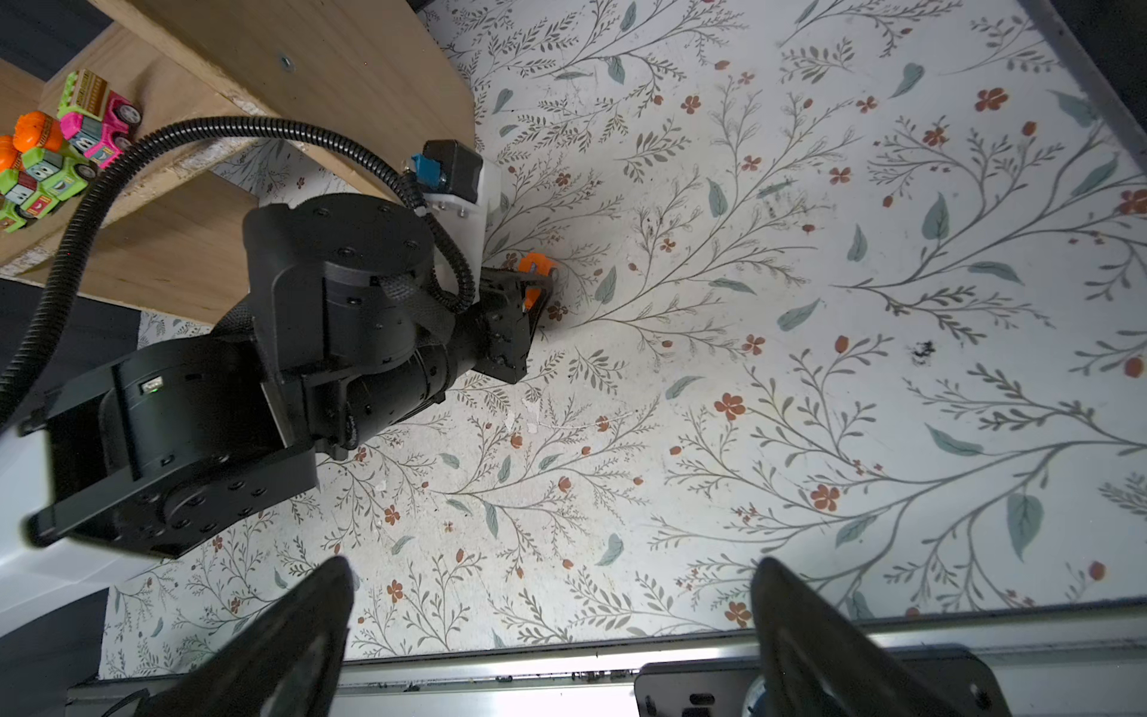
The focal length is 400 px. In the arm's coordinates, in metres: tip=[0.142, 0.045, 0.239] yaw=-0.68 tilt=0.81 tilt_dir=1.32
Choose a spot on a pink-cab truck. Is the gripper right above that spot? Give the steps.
Pink-cab truck: at (101, 120)
Where the gripper would land: (675, 496)
Offset right in the picture ≈ -0.333 m
Offset up in the picture ≈ 0.240 m
Picture right, in the arm's axes = (cos(yaw), sin(yaw)) = (cos(-0.68), sin(-0.68)) = (0.778, -0.629)
Picture up, in the arm's axes = (-sin(yaw), cos(yaw)) = (0.629, 0.778)
Move = offset right × picture right + offset up × picture up = -0.333 × (0.778, -0.629) + 0.240 × (0.629, 0.778) = (-0.108, 0.396) m
Goal = tip + move = (0.142, 0.045) + (-0.108, 0.396) = (0.034, 0.441) m
Length of the move = √((-0.108)² + 0.396²) = 0.410 m
Lined up (within 0.02 m)? 0.410 ≥ 0.02, so no
